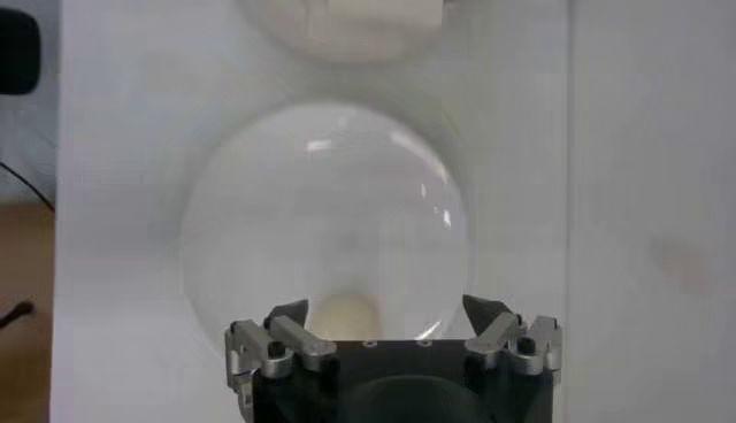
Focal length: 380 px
Identify whichever of the point at x=329, y=60 and the point at x=699, y=51 lies farther from the camera.
The point at x=699, y=51.
From this vantage point, how far off is the point at x=171, y=315? (in inches)
15.4 inches.
Give an estimate of the distance between the point at x=699, y=51 and the point at x=171, y=315. (in inches)
30.4 inches.
Is the point at x=154, y=79 more distant from the camera than 8 inches? (yes/no)
Yes.
What distance is there between the point at x=329, y=60 and the point at x=109, y=204? (in inches)
10.9 inches.
In the actual world, the point at x=229, y=99 is how far from the point at x=276, y=152? (in inches)
3.1 inches.
